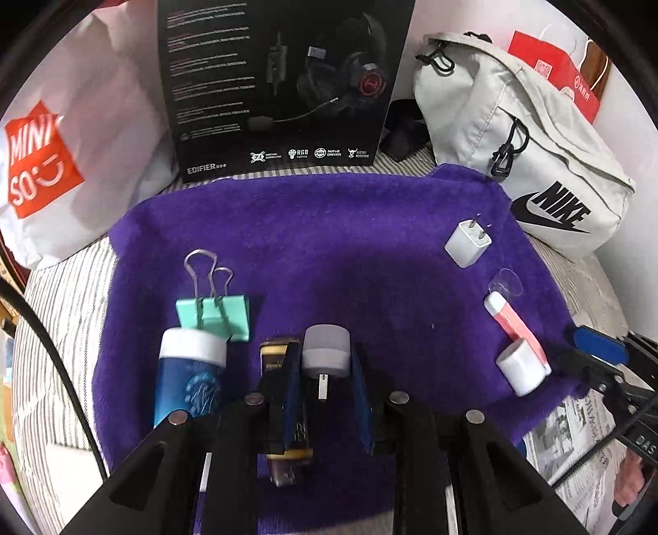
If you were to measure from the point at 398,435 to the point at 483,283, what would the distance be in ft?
0.552

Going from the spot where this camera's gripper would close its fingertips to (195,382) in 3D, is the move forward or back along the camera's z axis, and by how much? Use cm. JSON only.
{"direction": "back", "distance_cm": 3.6}

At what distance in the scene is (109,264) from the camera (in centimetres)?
16.0

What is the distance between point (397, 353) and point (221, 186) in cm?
16.5

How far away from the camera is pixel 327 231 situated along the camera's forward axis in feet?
0.619

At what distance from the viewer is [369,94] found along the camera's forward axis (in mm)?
184

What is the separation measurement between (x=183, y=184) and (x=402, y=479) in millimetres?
279

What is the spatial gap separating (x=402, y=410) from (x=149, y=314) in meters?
0.148

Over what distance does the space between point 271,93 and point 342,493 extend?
0.932 feet

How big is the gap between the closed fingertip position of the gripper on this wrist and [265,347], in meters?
0.032

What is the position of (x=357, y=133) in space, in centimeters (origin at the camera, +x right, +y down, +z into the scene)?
(3.3, -15.4, 22.1)

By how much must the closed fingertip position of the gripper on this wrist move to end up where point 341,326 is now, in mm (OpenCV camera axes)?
(10, -10, 21)

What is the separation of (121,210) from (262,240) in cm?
14.5

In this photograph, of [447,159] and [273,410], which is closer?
[273,410]

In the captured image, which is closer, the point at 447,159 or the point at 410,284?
the point at 410,284

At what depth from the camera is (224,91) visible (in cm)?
15.0

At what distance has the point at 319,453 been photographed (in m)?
0.111

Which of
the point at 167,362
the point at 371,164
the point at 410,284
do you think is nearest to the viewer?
the point at 167,362

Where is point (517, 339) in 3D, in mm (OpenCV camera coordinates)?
(141, 39, 142)

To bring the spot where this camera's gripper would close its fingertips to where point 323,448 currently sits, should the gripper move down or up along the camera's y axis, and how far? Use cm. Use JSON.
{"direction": "down", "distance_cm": 5.1}

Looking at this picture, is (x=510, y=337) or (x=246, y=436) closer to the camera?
(x=246, y=436)

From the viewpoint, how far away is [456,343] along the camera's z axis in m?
0.153

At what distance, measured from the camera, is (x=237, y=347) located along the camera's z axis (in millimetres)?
137

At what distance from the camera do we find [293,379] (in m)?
0.093

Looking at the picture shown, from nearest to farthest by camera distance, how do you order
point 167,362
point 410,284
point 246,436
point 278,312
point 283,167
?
1. point 246,436
2. point 167,362
3. point 278,312
4. point 410,284
5. point 283,167

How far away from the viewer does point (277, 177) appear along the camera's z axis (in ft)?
0.563

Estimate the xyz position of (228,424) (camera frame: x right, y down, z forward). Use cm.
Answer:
(-2.9, 4.2, 6.4)
